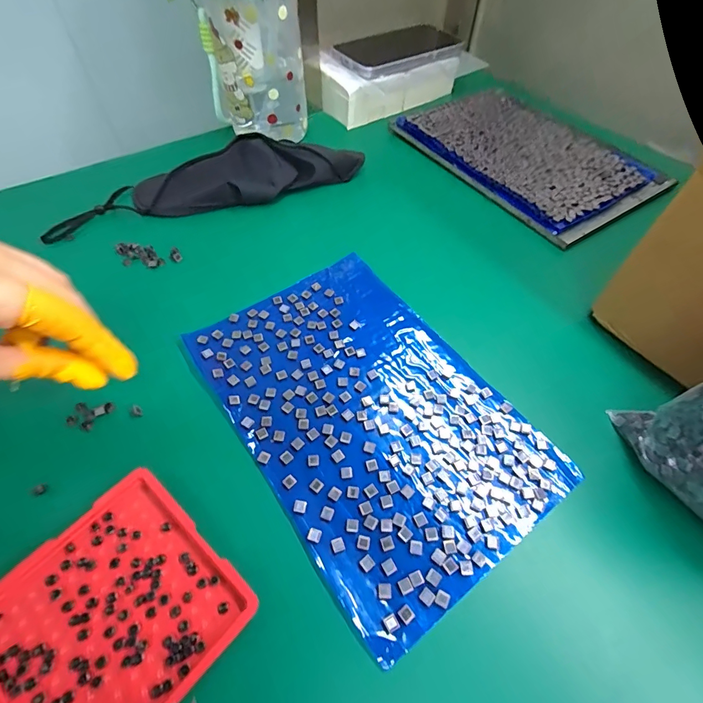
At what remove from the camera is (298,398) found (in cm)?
25.3

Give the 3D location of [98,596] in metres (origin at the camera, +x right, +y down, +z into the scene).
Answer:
(-0.122, 0.118, 0.191)

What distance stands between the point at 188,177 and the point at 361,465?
29.8 cm

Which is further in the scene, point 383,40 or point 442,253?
point 383,40

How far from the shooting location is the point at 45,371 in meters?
0.197

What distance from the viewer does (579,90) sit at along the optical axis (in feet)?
2.097

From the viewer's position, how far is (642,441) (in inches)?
8.86

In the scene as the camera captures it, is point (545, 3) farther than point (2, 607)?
Yes

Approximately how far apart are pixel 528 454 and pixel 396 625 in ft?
0.385

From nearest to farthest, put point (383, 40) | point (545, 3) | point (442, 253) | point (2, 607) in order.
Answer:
point (2, 607)
point (442, 253)
point (383, 40)
point (545, 3)

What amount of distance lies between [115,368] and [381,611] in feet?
0.604

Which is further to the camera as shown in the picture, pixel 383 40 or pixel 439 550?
pixel 383 40

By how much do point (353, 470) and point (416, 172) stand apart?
32.6 cm

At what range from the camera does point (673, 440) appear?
0.206 meters

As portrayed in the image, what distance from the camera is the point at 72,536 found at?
0.665 feet

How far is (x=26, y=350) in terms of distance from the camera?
192 mm

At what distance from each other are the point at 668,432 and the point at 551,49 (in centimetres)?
63.5

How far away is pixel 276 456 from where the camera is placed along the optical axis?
0.756 feet

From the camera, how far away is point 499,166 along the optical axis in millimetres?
394

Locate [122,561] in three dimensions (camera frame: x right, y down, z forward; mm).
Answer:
(-115, 106, 199)

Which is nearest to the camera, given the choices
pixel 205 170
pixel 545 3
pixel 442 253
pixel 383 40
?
pixel 205 170

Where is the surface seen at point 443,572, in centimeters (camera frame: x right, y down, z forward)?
(4.6, 11.1, 19.9)

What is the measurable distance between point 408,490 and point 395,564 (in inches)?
1.49
